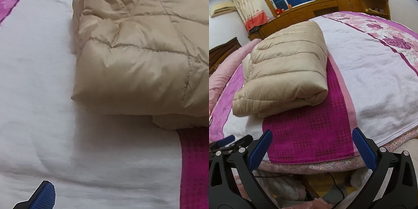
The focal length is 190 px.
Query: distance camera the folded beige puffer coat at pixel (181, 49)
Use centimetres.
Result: 10.7 centimeters
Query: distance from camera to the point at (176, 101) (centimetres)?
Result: 10.8 centimeters
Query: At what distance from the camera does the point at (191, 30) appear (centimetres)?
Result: 11.5 centimeters
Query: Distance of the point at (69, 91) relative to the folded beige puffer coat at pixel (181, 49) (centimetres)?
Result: 12.0 centimeters
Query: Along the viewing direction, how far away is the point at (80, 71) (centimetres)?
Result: 11.2 centimeters
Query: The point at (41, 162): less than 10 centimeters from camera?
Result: no
